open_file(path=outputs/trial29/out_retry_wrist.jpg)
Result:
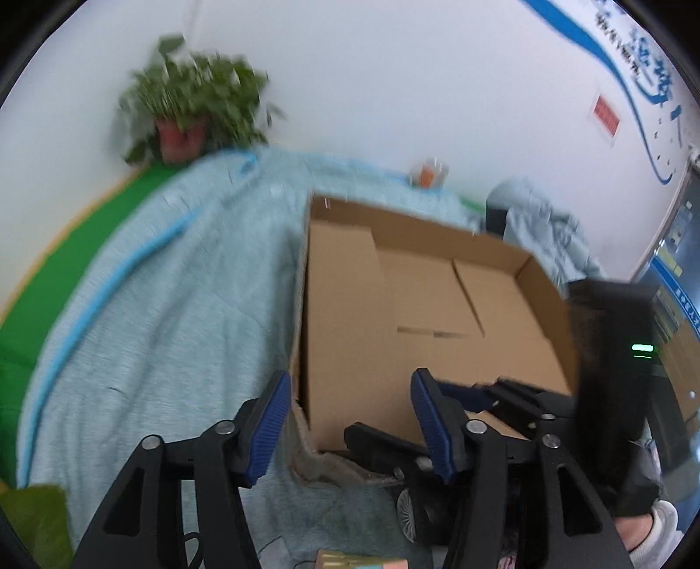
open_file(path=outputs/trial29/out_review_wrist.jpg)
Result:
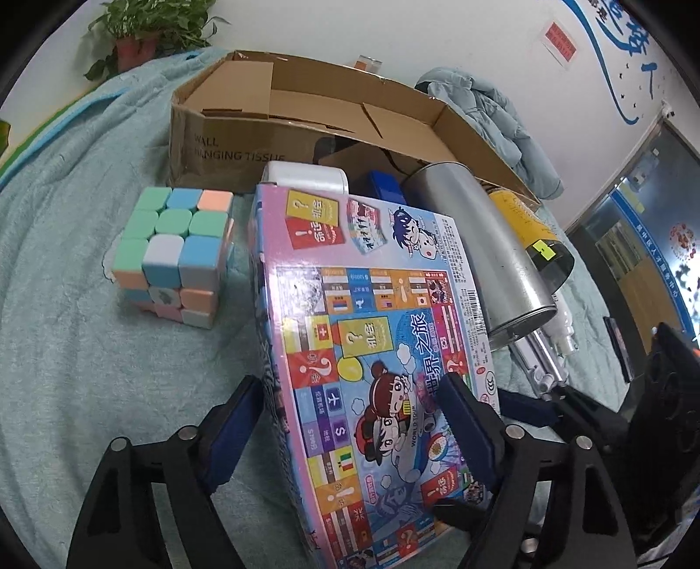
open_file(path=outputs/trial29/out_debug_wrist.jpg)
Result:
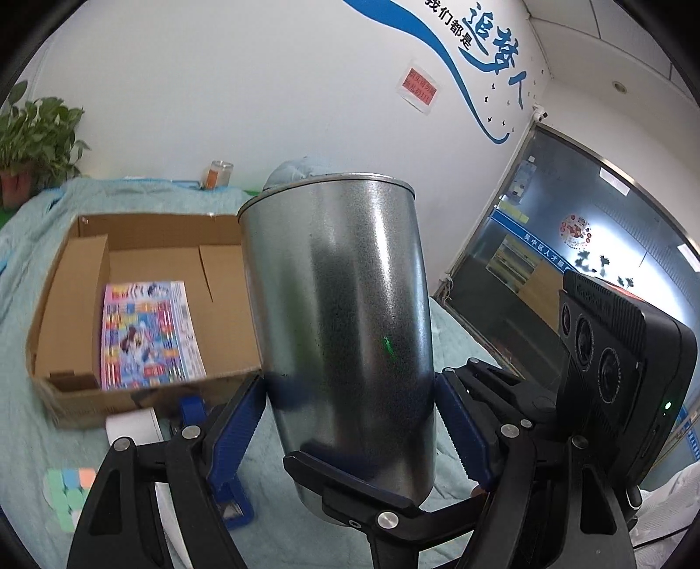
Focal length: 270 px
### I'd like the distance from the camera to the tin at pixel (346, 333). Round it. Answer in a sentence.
Relative to the camera, the tin at pixel (346, 333) sits at a depth of 9 cm.

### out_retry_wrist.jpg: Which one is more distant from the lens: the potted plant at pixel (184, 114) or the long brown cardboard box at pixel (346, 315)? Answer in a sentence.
Of the potted plant at pixel (184, 114) and the long brown cardboard box at pixel (346, 315), the one with the larger depth is the potted plant.

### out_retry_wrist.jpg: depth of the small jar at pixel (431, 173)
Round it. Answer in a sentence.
From where the picture was taken, the small jar at pixel (431, 173) is about 77 cm away.

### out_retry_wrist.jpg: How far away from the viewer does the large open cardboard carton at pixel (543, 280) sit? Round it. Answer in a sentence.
From where the picture was taken, the large open cardboard carton at pixel (543, 280) is about 44 cm away.

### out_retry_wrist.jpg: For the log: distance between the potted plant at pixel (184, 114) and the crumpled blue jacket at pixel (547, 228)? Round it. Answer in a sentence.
The real-world distance between the potted plant at pixel (184, 114) and the crumpled blue jacket at pixel (547, 228) is approximately 88 cm.

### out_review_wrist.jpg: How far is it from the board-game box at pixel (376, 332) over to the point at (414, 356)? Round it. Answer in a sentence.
Going straight from the board-game box at pixel (376, 332) to the point at (414, 356) covers 2 cm.

